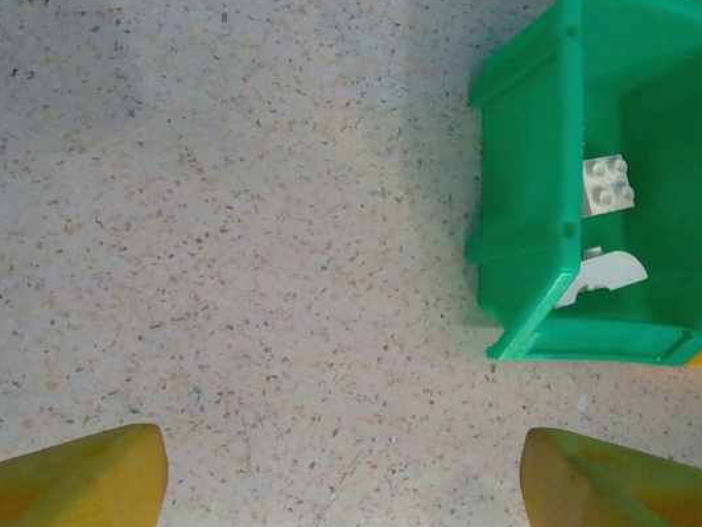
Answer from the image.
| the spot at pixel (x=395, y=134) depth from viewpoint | 0.28 meters |
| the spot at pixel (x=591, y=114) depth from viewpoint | 0.32 meters |
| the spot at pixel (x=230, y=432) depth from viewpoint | 0.24 meters |
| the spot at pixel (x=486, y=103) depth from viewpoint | 0.29 meters |
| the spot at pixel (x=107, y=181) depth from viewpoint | 0.23 meters |
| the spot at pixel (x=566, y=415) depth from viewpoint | 0.30 meters |
